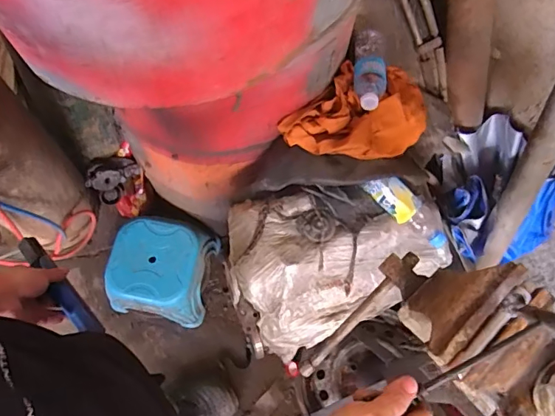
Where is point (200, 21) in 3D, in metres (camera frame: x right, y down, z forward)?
(-0.084, -0.205, 0.526)

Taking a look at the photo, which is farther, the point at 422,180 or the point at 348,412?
the point at 422,180

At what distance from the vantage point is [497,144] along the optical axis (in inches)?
46.09

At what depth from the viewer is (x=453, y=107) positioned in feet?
3.67

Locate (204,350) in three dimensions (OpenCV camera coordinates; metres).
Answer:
(-0.220, 0.432, 1.454)

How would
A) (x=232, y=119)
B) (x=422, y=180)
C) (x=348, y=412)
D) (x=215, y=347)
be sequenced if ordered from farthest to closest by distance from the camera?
(x=215, y=347), (x=422, y=180), (x=232, y=119), (x=348, y=412)

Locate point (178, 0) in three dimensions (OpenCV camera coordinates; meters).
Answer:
(-0.100, -0.210, 0.485)

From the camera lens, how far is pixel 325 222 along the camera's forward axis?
3.244 ft

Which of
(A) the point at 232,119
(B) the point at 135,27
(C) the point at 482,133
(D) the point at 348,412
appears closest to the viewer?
(D) the point at 348,412

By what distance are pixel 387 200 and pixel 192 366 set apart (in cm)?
83.0

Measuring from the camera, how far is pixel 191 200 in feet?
4.24

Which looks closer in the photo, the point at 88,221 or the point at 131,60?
the point at 131,60

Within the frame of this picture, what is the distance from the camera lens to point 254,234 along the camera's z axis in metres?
0.97

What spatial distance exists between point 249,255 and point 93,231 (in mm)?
753

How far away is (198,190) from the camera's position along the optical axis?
3.924 ft

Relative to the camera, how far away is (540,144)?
0.88 m

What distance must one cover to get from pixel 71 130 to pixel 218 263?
0.58 metres

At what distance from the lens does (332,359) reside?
132.8 centimetres

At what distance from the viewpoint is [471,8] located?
3.118 ft

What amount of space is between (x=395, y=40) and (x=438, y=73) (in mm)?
121

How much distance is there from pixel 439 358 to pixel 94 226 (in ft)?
4.04

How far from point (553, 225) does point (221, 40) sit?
36.85 inches

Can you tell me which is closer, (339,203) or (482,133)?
(339,203)
